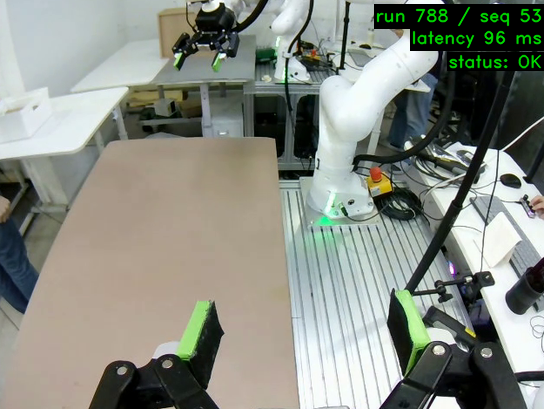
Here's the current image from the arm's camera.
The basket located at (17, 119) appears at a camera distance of 103.9 centimetres.
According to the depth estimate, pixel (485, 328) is 65.9 centimetres from the camera.
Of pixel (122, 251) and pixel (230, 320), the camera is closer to pixel (230, 320).
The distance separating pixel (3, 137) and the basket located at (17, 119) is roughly 14.0 centimetres.
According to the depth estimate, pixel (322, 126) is 85.9 centimetres from the camera.
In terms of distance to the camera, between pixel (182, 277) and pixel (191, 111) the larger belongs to pixel (191, 111).
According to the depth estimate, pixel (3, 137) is 106.0 centimetres from the camera.
